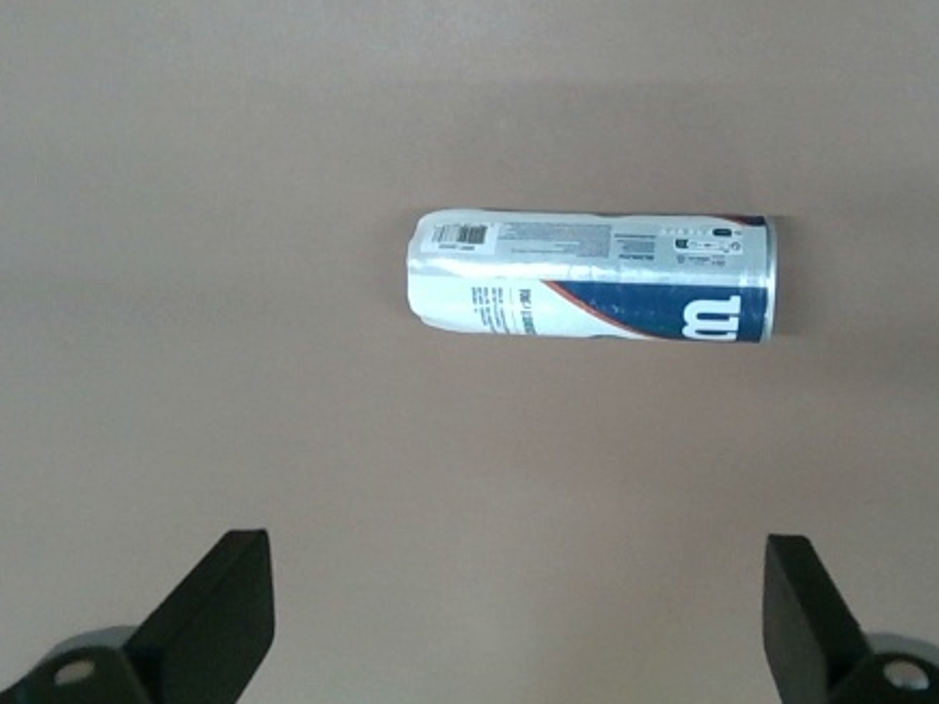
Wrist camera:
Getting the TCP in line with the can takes 4 centimetres to the right and 3 centimetres up.
